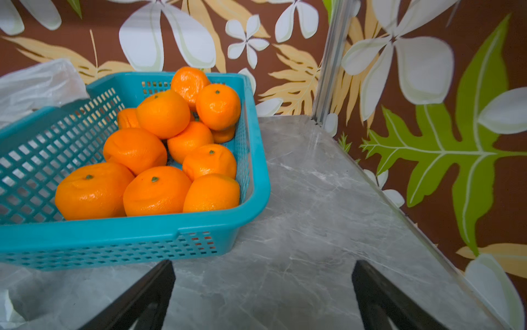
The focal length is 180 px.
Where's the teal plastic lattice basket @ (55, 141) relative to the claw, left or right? Left, judging by the image.
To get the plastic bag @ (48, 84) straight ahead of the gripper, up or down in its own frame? In the tool frame, the vertical direction toward the plastic bag @ (48, 84) is up.
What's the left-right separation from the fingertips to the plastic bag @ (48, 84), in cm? 25.1 cm to the left to line up with the plastic bag @ (48, 84).
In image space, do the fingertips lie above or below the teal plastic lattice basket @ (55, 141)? The fingertips appear below the teal plastic lattice basket @ (55, 141) in the shot.
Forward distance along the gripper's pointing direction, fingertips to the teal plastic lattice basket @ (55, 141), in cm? Close to 15.5 cm.
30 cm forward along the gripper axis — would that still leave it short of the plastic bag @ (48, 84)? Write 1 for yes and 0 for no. 0
